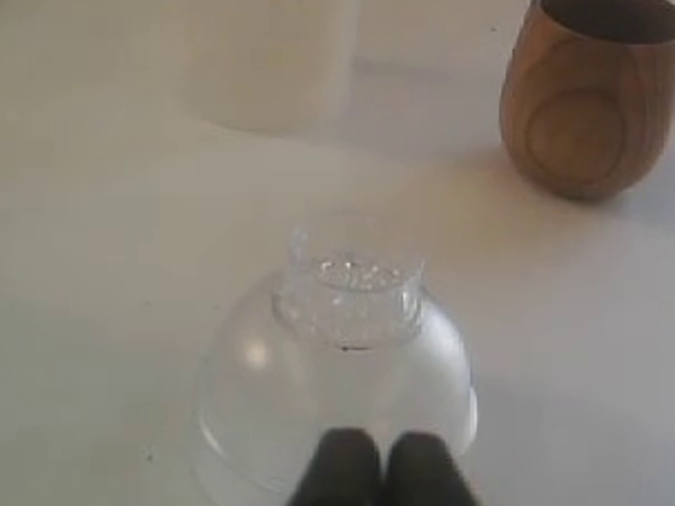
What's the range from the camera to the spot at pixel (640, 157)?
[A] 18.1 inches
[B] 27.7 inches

[A] 18.1 inches

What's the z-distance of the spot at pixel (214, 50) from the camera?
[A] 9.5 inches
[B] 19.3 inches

[B] 19.3 inches

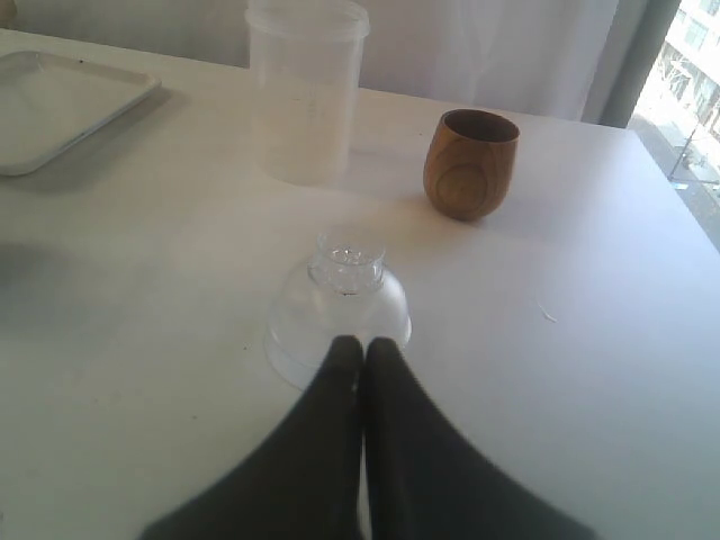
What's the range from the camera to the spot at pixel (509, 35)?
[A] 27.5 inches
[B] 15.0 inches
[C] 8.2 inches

[A] 27.5 inches

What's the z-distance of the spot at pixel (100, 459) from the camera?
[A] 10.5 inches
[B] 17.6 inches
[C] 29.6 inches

[A] 10.5 inches

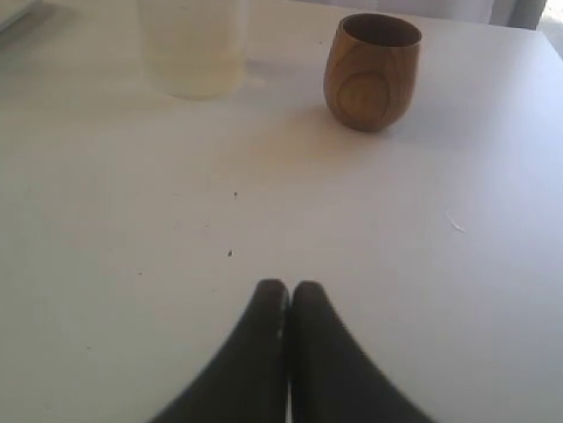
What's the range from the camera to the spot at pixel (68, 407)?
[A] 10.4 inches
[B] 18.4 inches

[A] 10.4 inches

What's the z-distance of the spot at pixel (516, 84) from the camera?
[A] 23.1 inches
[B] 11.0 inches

[A] 23.1 inches

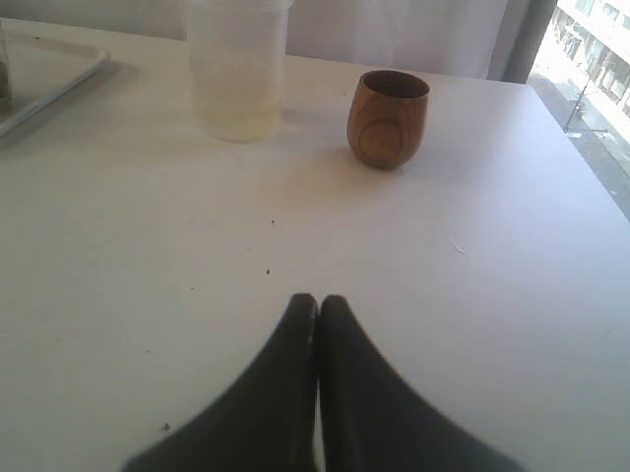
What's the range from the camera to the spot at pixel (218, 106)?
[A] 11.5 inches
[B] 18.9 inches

[B] 18.9 inches

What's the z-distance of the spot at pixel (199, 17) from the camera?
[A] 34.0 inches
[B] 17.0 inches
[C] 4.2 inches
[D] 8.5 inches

[B] 17.0 inches

